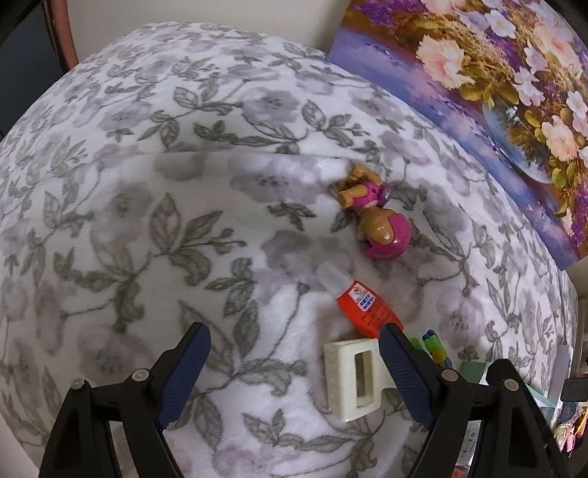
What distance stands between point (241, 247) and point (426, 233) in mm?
167

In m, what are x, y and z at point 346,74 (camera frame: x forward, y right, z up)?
(0.288, 0.075, 0.240)

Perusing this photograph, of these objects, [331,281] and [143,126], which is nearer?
[331,281]

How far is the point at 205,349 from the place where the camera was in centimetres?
10.2

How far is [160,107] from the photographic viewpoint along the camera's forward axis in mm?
214

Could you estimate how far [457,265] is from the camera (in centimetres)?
19.8

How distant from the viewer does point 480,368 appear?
138 millimetres

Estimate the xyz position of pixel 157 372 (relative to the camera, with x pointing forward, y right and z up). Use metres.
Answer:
(0.067, -0.049, -0.046)

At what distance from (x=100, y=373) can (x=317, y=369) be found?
0.539 feet

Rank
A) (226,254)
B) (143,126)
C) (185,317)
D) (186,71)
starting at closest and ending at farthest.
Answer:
1. (185,317)
2. (226,254)
3. (143,126)
4. (186,71)

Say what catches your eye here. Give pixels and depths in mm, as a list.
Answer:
- floral blanket (143, 194): 173 mm
- cream plastic clip (351, 378): 122 mm
- white cap (335, 278): 159 mm

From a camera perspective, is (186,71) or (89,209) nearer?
(89,209)

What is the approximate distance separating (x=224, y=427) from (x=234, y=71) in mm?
369

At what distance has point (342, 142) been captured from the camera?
228 millimetres

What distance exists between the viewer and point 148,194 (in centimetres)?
17.4

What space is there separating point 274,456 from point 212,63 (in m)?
0.433

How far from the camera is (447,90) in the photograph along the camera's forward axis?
0.783 ft

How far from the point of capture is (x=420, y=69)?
24.0 centimetres
